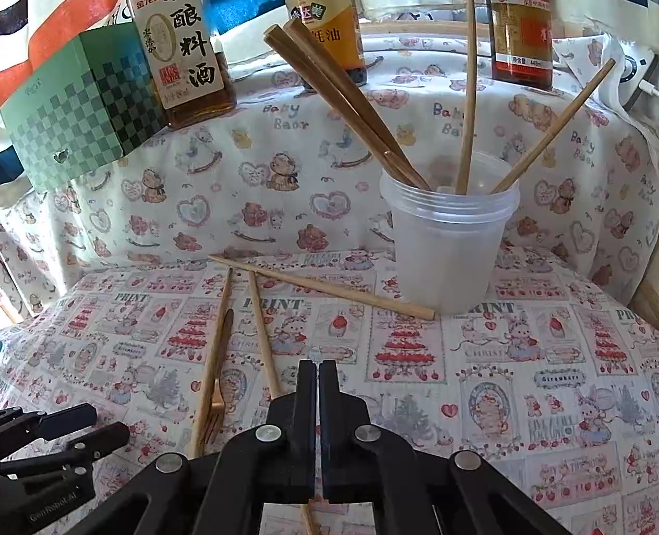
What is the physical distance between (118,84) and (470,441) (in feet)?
1.267

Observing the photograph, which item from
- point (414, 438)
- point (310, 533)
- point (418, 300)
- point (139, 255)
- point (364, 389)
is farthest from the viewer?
point (139, 255)

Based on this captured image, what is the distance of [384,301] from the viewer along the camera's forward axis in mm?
245

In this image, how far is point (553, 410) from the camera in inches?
6.05

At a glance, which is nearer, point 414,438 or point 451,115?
point 414,438

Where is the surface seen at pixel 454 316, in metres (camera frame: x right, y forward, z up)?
(0.096, 0.230, -0.036)

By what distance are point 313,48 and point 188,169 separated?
196 mm

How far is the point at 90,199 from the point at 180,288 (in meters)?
0.155

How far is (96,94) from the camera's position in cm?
18.9

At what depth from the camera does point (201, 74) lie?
22.4 centimetres

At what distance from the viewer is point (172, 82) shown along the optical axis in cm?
22.1

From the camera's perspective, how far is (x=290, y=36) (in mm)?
107

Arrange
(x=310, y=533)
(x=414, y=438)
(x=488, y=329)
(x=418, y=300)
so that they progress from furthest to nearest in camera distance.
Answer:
(x=418, y=300) → (x=488, y=329) → (x=414, y=438) → (x=310, y=533)

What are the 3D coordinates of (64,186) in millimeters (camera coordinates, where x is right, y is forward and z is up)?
(-313, 276, 103)

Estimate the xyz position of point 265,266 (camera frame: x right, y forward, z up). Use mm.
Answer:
(-61, 303, 1)

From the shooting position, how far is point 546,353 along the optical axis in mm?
187

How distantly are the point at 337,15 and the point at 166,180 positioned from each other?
8.42 inches

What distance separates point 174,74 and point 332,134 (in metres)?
0.151

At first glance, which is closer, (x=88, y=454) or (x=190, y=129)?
(x=88, y=454)

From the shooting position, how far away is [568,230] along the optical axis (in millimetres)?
258

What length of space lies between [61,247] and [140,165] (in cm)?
21.6

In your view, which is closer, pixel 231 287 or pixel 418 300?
pixel 418 300

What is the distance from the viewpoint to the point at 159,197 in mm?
281
